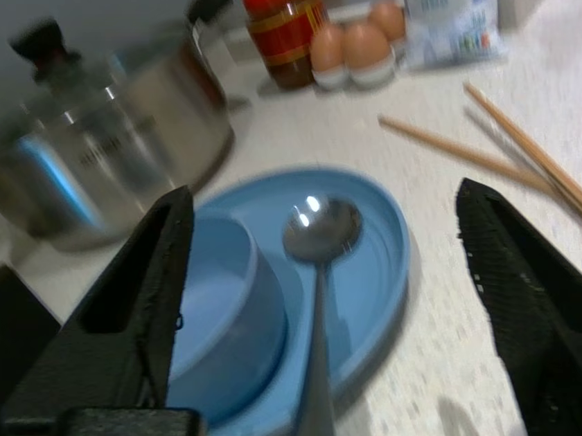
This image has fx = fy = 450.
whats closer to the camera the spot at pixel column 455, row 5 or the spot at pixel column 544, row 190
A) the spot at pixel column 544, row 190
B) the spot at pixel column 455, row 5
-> A) the spot at pixel column 544, row 190
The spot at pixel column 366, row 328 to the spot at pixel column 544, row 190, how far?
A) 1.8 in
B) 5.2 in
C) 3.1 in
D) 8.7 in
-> B) 5.2 in
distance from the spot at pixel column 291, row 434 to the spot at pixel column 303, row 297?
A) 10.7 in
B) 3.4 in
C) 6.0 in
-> B) 3.4 in
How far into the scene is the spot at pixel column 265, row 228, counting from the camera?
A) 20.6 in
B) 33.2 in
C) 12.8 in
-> C) 12.8 in
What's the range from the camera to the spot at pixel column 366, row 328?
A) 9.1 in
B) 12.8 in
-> A) 9.1 in
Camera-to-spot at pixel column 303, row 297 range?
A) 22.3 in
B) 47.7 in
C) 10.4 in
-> C) 10.4 in
